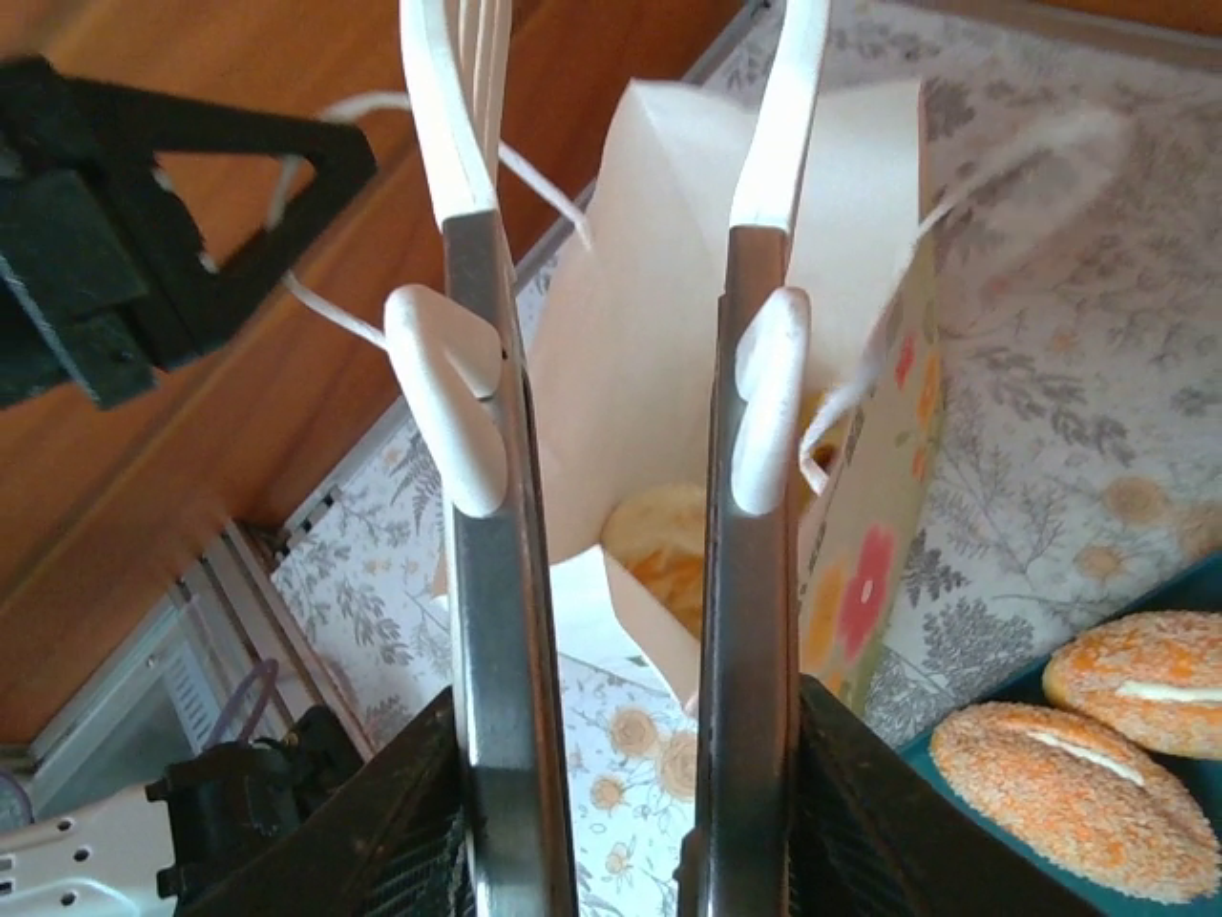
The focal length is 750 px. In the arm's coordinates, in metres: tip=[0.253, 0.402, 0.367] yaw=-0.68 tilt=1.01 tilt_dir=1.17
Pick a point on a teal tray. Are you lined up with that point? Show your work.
Teal tray: at (1186, 593)
Spot straight below the gripper: (629, 714)
Offset right in the picture ≈ 0.153 m
Offset up in the picture ≈ 0.094 m
Picture right, in the arm's axes = (cos(yaw), sin(yaw)) = (cos(-0.68), sin(-0.68)) = (0.778, -0.629)
Picture up, in the arm's axes = (-sin(yaw), cos(yaw)) = (0.629, 0.778)
Move = offset right × picture right + offset up × picture up = 0.153 × (0.778, -0.629) + 0.094 × (0.629, 0.778) = (0.178, -0.023) m
Goal = tip + move = (0.253, 0.402) + (0.178, -0.023) = (0.431, 0.379) m
Distance to move = √(0.178² + (-0.023)²) = 0.179 m
Lined up (within 0.02 m)? 0.179 ≥ 0.02, so no
